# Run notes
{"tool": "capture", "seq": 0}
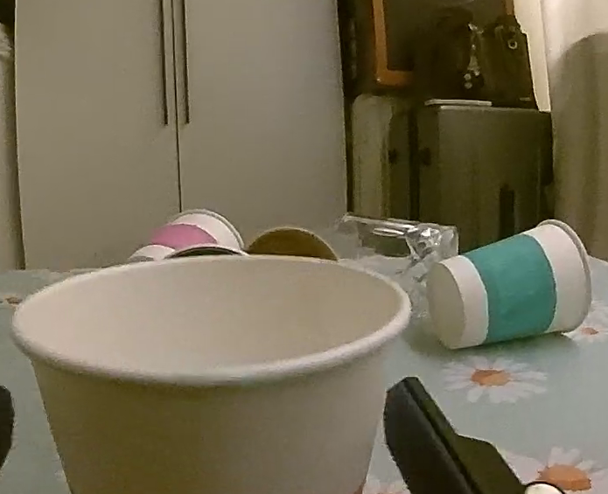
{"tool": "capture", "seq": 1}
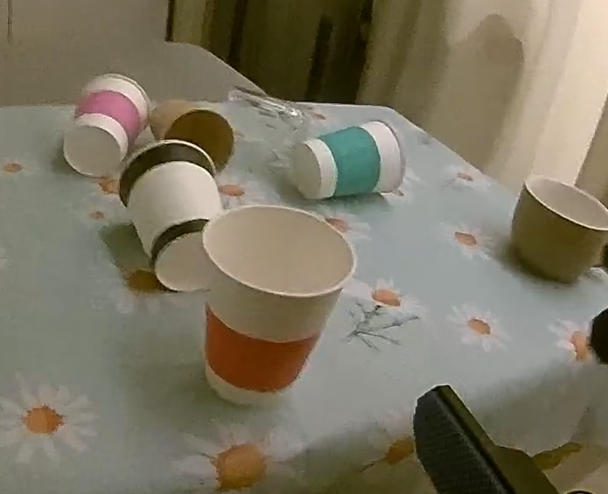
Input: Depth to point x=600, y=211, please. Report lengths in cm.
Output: 48.0 cm
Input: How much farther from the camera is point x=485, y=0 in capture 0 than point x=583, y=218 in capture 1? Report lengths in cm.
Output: 82.1 cm
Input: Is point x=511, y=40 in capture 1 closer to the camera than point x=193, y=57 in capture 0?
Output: Yep
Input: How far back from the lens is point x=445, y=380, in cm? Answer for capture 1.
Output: 33.5 cm
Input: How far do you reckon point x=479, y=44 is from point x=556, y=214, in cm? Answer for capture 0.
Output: 42.1 cm
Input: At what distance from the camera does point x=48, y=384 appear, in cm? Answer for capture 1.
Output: 26.1 cm
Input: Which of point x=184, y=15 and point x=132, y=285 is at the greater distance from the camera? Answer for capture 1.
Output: Point x=184, y=15
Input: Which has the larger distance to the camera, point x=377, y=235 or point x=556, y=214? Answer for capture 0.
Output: Point x=556, y=214
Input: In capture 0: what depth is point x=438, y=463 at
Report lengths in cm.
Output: 9.1 cm
